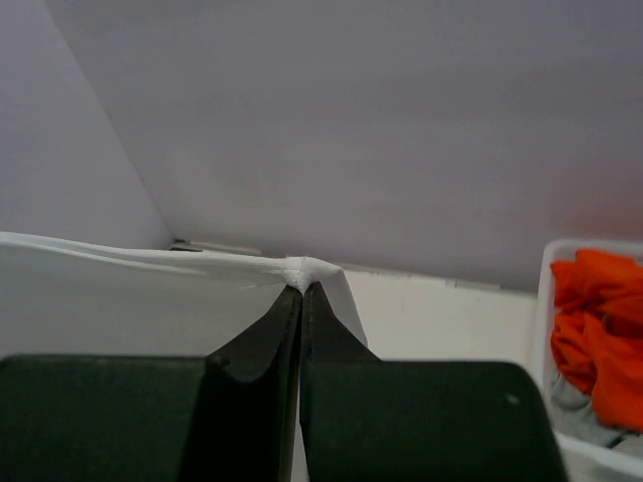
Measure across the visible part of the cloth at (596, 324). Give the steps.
Real span ~ 20.8 cm
Opposite edges: (596, 251), (596, 416)
Span in pixels = 416 - 251 = 165 px
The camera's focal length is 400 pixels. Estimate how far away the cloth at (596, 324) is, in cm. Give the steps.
Depth = focal length * real span / span in pixels = 400 * 20.8 / 165 = 50.4 cm
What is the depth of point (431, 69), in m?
0.548
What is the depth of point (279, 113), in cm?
70.2
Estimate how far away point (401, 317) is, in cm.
69.8
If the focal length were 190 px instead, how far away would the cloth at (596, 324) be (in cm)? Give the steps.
Depth = focal length * real span / span in pixels = 190 * 20.8 / 165 = 24.0 cm
